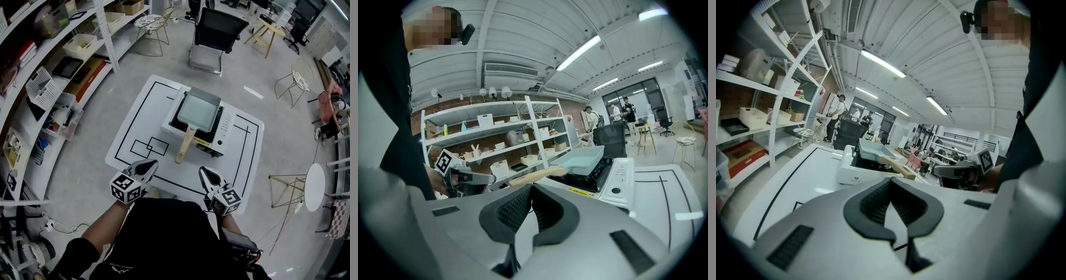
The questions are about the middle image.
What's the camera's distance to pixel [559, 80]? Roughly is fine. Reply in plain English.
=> The z-distance from the camera to pixel [559, 80] is 257 cm.
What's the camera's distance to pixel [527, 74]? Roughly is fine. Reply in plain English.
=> The z-distance from the camera to pixel [527, 74] is 165 cm.
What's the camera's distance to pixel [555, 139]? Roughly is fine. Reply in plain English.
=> The z-distance from the camera to pixel [555, 139] is 260 cm.
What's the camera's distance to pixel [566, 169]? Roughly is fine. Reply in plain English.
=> The z-distance from the camera to pixel [566, 169] is 24 cm.
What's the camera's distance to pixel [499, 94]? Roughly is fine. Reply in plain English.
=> The z-distance from the camera to pixel [499, 94] is 200 cm.
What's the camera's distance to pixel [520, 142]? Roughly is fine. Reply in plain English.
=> The z-distance from the camera to pixel [520, 142] is 150 cm.
